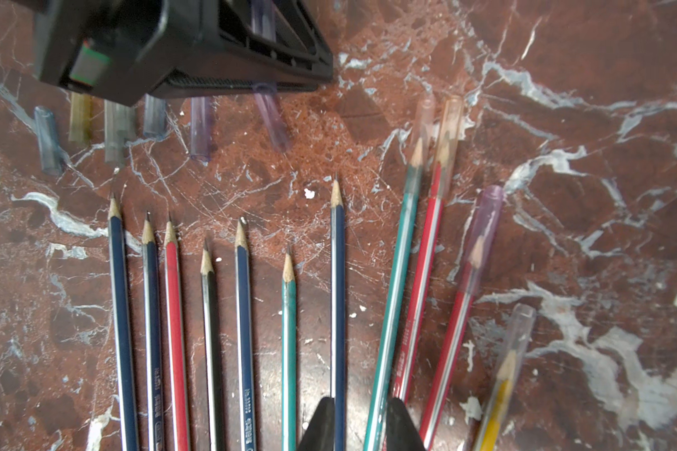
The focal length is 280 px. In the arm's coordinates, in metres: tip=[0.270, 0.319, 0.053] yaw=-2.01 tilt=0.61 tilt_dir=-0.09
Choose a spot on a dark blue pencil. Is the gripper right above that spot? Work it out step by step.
Dark blue pencil: at (242, 250)
Spot straight below the gripper: (379, 374)
Offset right in the picture ~ -0.075 m
Offset up in the picture ~ 0.056 m
Picture right, in the arm's axes = (cos(yaw), sin(yaw)) = (cos(-2.01), sin(-2.01)) = (-0.425, -0.905)
Picture up, in the arm's axes = (-sin(yaw), cos(yaw)) = (0.905, -0.425)
Move = offset right * picture right + offset up * picture up = -0.075 * (-0.425, -0.905) + 0.056 * (0.905, -0.425) = (0.083, 0.044) m
Goal = tip + move = (0.270, 0.319) + (0.083, 0.044) = (0.353, 0.363) m
Distance to move = sqrt(0.083**2 + 0.044**2) = 0.094 m
Lined up (within 0.02 m)? 0.094 >= 0.02, so no
